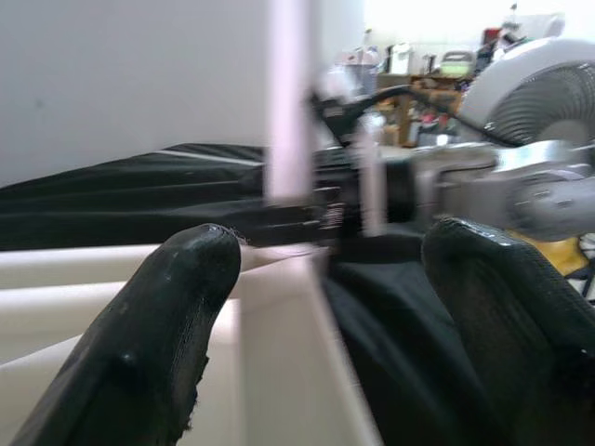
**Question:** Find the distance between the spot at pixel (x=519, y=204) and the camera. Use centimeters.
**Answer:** about 23.6 cm

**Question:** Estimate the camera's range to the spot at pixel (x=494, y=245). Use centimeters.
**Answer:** about 7.3 cm

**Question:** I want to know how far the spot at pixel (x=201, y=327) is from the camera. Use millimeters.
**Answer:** about 74 mm

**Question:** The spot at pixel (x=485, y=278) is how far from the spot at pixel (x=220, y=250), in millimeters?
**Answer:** about 55 mm

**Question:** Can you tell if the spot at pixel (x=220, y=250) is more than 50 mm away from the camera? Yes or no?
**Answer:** yes

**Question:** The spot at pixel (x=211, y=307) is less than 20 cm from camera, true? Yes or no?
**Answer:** yes

